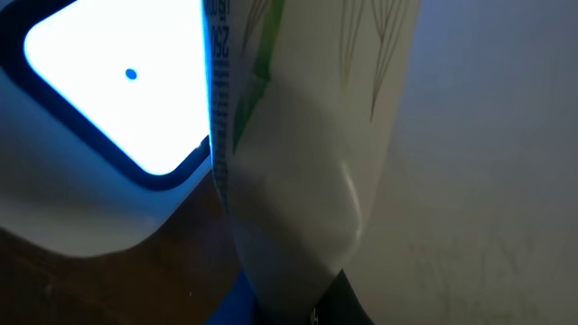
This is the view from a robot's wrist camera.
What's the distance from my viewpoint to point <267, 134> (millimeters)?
I'd say 64 millimeters.
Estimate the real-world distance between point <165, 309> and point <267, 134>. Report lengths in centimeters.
It comes to 16.6 centimeters.
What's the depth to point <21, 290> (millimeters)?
125 millimeters.
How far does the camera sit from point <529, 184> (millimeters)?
Somewhere near 194 millimeters.
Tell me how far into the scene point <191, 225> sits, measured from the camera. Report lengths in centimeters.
Approximately 20.1 centimeters.
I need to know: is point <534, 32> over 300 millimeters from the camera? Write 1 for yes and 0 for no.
0
